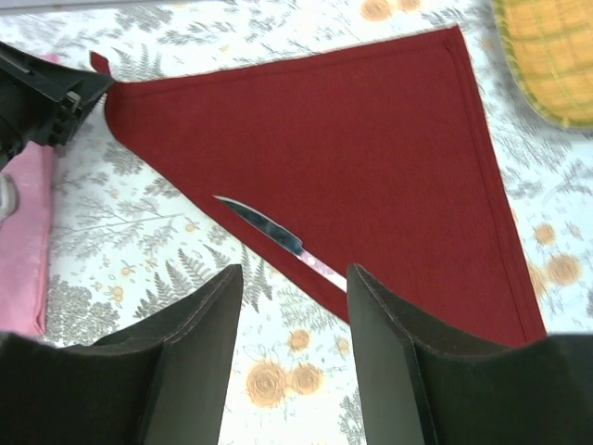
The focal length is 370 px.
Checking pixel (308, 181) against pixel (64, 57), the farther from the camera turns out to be pixel (64, 57).
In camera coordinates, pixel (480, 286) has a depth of 36.4 cm.
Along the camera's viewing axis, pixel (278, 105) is 42.9 cm out.
